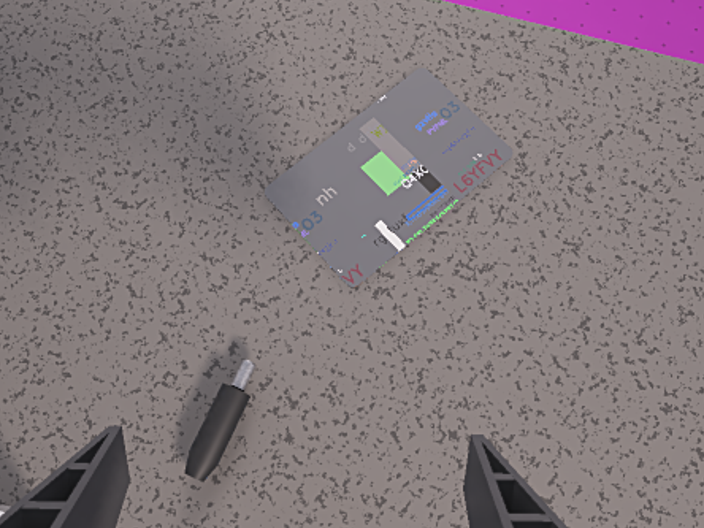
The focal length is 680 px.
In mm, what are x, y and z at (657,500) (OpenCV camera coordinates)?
(103, 80, 230)

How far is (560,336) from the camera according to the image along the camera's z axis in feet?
0.813

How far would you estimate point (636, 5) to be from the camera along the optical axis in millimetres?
1174

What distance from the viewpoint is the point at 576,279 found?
0.837 ft

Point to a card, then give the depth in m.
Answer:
[387,176], 0.268 m

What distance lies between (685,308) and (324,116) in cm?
15.6

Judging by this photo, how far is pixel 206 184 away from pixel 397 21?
108 millimetres

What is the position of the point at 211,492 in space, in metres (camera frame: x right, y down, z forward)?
(-0.048, 0.079, 0.229)

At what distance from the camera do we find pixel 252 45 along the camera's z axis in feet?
0.946

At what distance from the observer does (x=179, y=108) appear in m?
0.278

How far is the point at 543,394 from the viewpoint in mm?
241

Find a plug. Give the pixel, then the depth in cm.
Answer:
[219, 424], 22.6 cm

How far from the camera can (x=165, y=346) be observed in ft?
0.805

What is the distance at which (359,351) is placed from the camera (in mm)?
246
